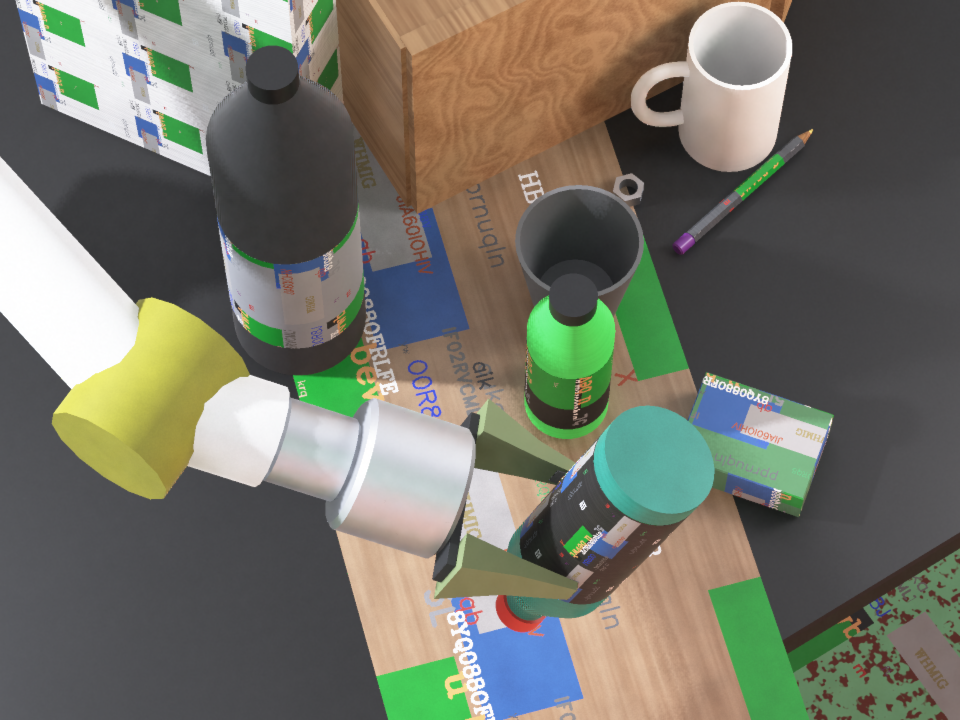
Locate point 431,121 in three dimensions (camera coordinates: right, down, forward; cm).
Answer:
(-3.1, -15.3, 190.7)

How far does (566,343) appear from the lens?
1.825 m

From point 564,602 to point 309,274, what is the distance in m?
0.283

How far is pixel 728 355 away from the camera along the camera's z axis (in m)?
1.958

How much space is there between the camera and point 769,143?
201.0 cm

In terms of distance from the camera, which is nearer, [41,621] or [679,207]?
[41,621]

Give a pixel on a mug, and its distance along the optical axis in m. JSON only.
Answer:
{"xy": [719, 108], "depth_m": 1.949}

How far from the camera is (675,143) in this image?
2.029 m

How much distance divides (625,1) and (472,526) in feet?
1.156

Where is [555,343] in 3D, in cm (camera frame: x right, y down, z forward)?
(4.7, -1.0, 182.8)

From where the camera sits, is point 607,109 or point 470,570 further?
point 607,109

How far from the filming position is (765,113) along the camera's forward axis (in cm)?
196.1

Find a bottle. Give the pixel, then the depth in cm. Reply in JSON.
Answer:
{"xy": [611, 511], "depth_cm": 160.2}

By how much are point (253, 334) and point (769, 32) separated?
0.396 m

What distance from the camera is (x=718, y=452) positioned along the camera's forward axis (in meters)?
1.894

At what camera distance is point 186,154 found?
2004 millimetres

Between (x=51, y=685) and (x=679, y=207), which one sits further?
(x=679, y=207)

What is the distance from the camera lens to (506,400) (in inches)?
76.47

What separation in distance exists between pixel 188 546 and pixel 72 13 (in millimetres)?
350
